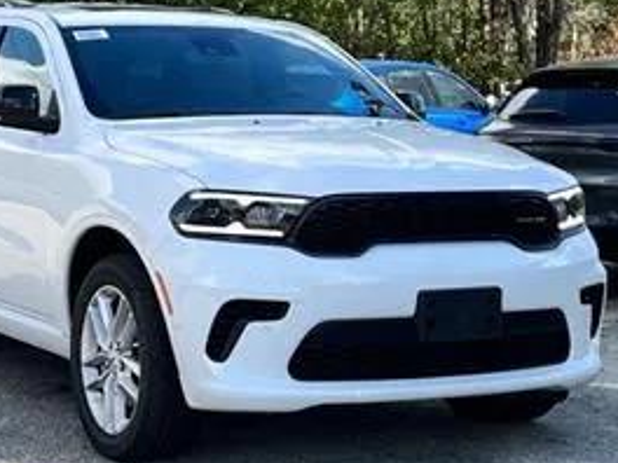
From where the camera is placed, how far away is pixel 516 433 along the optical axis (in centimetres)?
679

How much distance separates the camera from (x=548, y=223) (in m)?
6.27

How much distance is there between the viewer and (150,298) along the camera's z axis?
19.7 feet

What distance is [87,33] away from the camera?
23.6 ft

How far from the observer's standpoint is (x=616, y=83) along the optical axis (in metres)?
10.8

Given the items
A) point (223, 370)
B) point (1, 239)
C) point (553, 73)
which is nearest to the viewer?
point (223, 370)

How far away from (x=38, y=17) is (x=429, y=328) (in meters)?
2.72

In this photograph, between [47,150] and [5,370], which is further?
[5,370]

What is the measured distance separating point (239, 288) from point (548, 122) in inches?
220

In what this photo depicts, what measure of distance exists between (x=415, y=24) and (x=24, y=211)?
30.9 m

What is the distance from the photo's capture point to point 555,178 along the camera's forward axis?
6360mm

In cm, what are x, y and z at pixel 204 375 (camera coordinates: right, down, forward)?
(-38, 53, 578)

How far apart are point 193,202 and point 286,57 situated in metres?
1.82

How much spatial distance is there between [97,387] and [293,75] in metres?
1.83

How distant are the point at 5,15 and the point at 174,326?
8.53 ft

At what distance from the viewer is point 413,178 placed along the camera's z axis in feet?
19.4

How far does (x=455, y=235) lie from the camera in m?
5.98

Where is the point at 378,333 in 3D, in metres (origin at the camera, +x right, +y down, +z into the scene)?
(0.25, 0.37, 5.75)

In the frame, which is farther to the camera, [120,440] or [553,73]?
[553,73]

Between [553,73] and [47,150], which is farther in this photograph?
[553,73]

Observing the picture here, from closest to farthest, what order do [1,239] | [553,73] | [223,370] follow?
[223,370] → [1,239] → [553,73]

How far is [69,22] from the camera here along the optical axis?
725 cm

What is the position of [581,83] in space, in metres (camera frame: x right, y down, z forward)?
(1.88, -1.03, 10.90)
